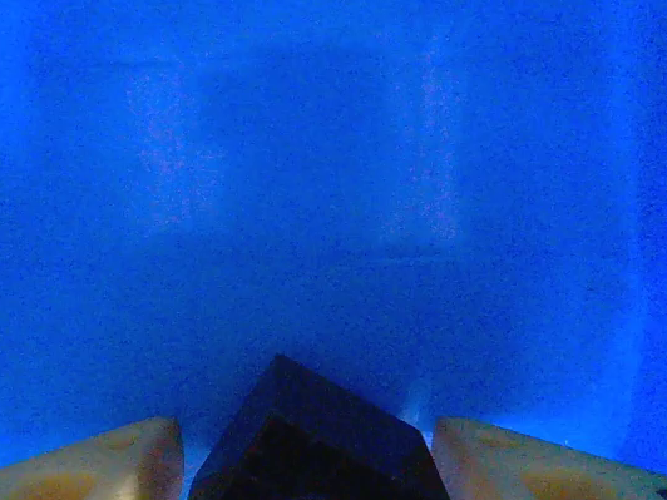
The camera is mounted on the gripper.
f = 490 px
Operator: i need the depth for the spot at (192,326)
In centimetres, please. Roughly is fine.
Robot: Estimated at 9 cm.
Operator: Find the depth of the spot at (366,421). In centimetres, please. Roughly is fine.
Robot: The camera is 9 cm from the spot at (366,421).
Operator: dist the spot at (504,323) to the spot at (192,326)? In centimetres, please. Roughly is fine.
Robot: That's roughly 6 cm.
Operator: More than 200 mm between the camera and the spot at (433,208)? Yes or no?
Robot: no
